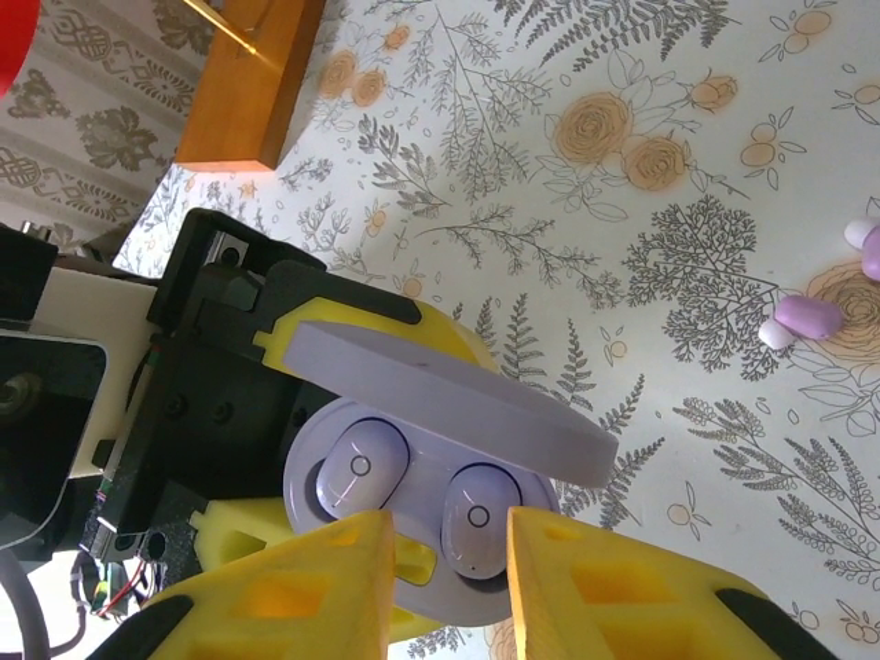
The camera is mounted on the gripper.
If you stood opposite the camera facing the lens, which side is the lilac earbud @ (799, 316) on, left or right? Format: JSON
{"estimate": "left"}
Is `depth(the lilac earbud @ (799, 316)) - depth(the orange wooden block @ (245, 96))` positive or negative? Format: JSON
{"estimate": "negative"}
If some code reports x(the lilac earbud @ (799, 316)) < x(the orange wooden block @ (245, 96)) for this photo, which way across the image, left or right, does its x-axis run? Format: JSON
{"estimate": "left"}
Turning the picture 90 degrees anticlockwise into portrait, which half would hold the orange wooden block @ (245, 96), the top or bottom? Format: JSON
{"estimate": "bottom"}
By the rule that equal-sized things look smaller with distance, which of two equal-sized objects at these positions would seem smallest, the lilac earbud @ (799, 316) or the orange wooden block @ (245, 96)? Format: JSON
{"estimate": "the orange wooden block"}
